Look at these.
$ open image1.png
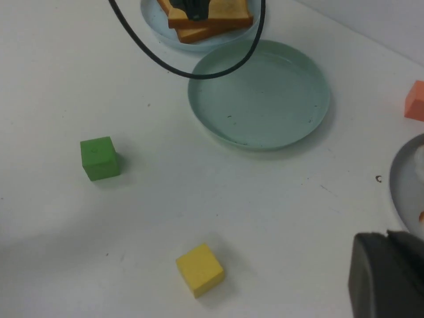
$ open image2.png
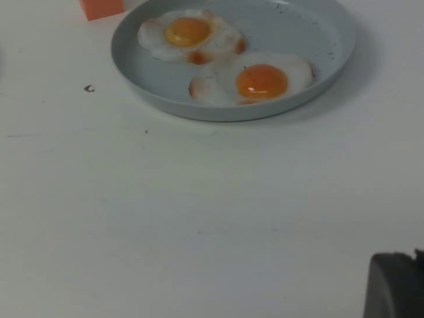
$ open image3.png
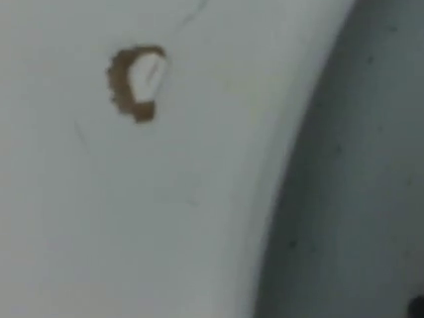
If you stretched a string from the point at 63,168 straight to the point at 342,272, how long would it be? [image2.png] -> 0.186m
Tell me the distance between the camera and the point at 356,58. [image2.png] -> 0.414m
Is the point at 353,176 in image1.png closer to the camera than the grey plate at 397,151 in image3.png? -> no
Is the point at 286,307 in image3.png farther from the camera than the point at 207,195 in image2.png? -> no
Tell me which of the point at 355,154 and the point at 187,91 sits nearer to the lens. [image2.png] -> the point at 355,154
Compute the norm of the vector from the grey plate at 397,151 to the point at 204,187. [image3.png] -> 0.027m
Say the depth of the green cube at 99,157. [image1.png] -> 0.458m
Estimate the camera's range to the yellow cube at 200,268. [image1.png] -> 0.389m
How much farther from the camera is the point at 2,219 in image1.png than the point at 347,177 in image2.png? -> 0.135m
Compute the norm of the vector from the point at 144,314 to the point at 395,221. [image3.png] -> 0.036m
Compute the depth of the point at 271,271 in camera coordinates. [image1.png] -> 0.421m
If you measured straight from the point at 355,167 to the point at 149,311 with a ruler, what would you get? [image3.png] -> 0.033m
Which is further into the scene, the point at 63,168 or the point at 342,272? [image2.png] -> the point at 63,168
